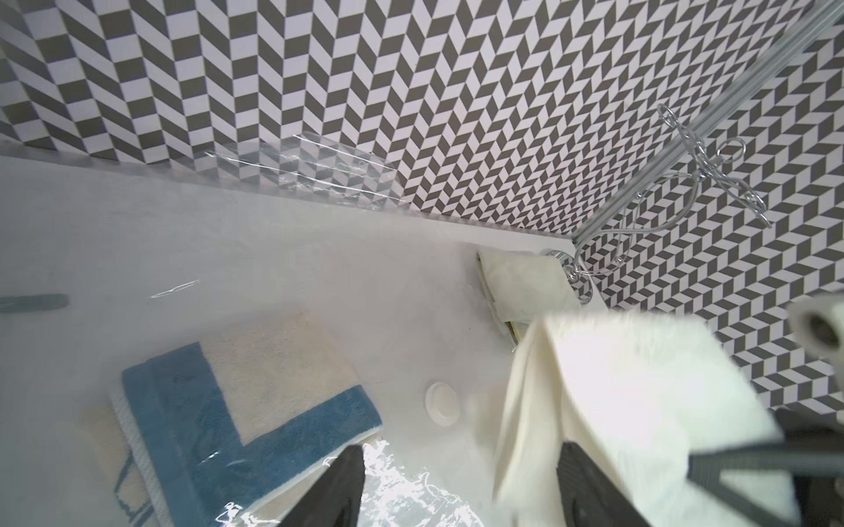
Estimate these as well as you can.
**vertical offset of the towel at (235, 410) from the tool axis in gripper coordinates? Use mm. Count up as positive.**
-162

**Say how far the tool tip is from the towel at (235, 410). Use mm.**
293

